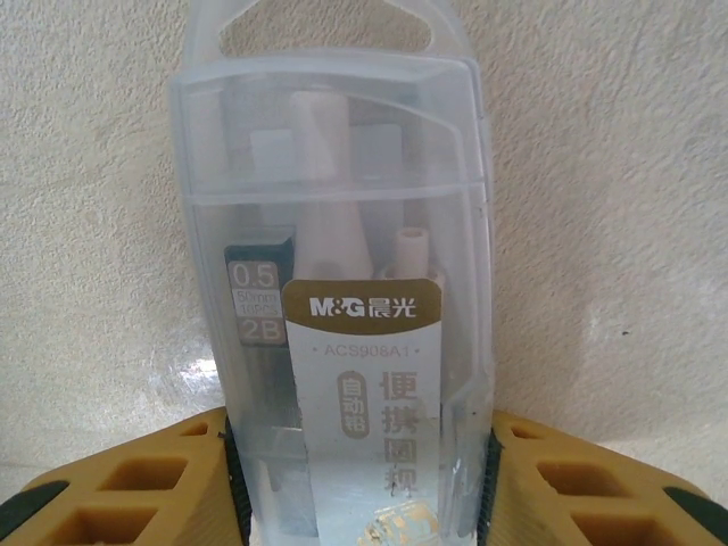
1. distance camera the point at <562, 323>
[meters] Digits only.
0.080
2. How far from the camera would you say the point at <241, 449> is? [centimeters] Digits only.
7.9
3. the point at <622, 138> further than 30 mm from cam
yes
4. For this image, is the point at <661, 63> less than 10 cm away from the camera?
yes
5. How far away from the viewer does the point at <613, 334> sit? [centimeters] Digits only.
8.0
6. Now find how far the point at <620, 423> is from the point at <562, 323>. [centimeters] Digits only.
2.8
